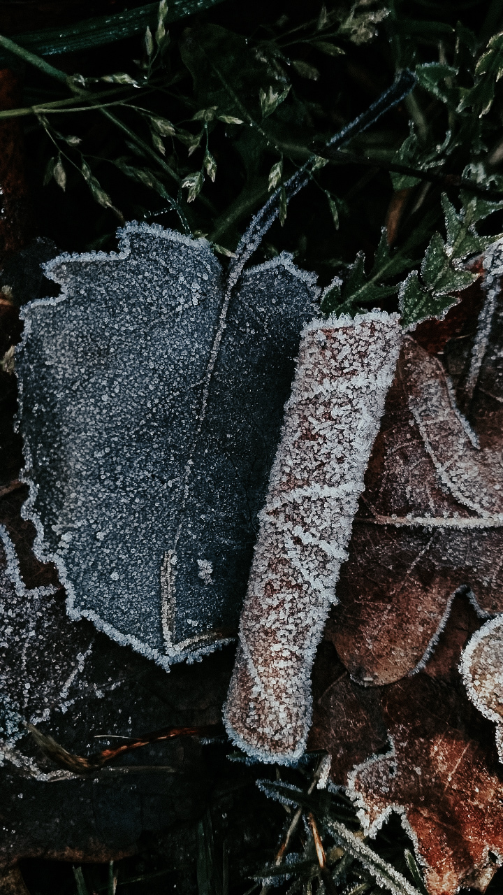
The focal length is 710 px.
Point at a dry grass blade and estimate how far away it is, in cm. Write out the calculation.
Pixel: (109, 754)
Edges: (45, 754), (220, 731)
Span in pixels = sqrt((220 - 45)**2 + (754 - 731)**2) = 177 px
Actual span ~ 2.5 cm
Depth = focal length * actual span / span in pixels = 710 * 2.5 / 177 = 10.0 cm
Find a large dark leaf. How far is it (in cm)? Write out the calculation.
Pixel: (156, 432)
Edges: (142, 651), (170, 232)
Span in pixels = sqrt((170 - 142)**2 + (651 - 232)**2) = 420 px
Actual span ~ 5.8 cm
Depth = focal length * actual span / span in pixels = 710 * 5.8 / 420 = 9.8 cm
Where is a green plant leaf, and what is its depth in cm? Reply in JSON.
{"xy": [420, 302], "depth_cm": 9.2}
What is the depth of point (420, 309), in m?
0.092
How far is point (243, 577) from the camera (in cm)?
10.3
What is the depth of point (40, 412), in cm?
9.7
